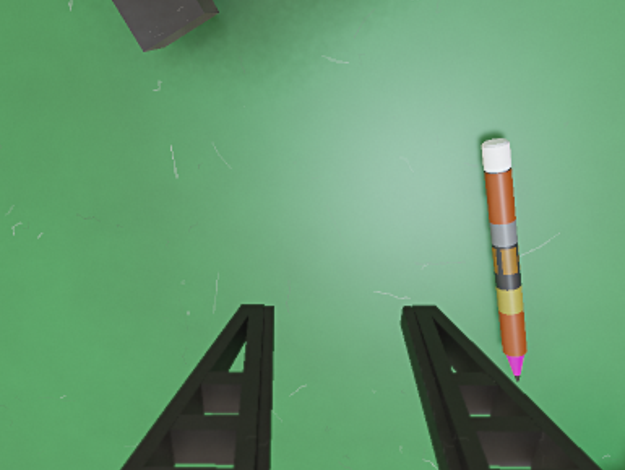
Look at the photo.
Say whether the marker seen at 505,249 is located less than 150 mm from the camera that shot this. Reply YES or NO.
NO.

For my depth test, please say which of the spot at pixel 348,23 and the spot at pixel 132,257 is the farther object.
The spot at pixel 132,257.

Find the distance between the marker seen at 505,249 and the spot at pixel 348,23.
Approximately 120 mm.

which is deeper the spot at pixel 286,239 or the spot at pixel 146,413
The spot at pixel 146,413.

Work out whether the spot at pixel 338,291 or the spot at pixel 192,51 is the more distant one.
The spot at pixel 338,291.

How far away from the viewer does the spot at pixel 349,160 sit?
Approximately 255 mm.

Measure the spot at pixel 286,239 to the spot at pixel 146,413, straight line.
Approximately 136 mm.

